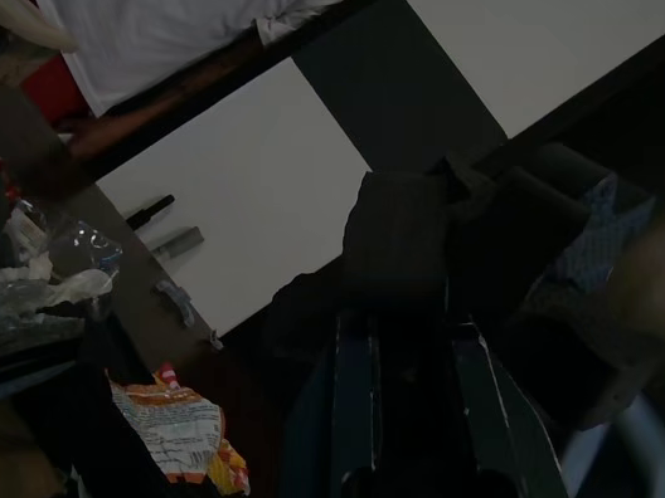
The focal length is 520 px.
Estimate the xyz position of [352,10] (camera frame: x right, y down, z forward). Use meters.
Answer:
(0.039, -0.473, 1.011)

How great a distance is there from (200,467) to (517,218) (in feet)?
0.822

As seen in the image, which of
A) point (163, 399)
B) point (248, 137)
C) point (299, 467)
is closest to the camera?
point (299, 467)

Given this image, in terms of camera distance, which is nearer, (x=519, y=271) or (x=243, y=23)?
(x=519, y=271)

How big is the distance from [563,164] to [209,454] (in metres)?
0.259

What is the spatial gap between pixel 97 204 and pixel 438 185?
61.2cm

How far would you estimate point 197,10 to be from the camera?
0.976 m

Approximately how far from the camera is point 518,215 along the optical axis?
108 mm

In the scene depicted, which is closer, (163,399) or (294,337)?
(294,337)

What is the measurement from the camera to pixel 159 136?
3.070 ft

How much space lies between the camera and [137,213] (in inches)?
35.63

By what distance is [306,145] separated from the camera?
95.1 cm

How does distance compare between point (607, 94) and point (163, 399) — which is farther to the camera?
point (607, 94)

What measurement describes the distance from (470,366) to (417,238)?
32 millimetres

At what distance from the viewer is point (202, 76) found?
1.003 m

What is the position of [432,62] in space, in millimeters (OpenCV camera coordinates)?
(195, -364, 991)

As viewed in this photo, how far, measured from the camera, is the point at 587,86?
39.37 inches

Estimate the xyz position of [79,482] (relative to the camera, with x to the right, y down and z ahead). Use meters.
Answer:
(-0.110, 0.102, 0.227)

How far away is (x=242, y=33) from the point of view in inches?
39.58

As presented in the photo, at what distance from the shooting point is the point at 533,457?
6.8 cm

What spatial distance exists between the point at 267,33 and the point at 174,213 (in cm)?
39.6

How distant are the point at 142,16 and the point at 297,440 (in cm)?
108.1

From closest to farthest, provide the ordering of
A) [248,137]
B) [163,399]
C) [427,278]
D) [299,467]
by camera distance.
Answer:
[299,467] < [427,278] < [163,399] < [248,137]
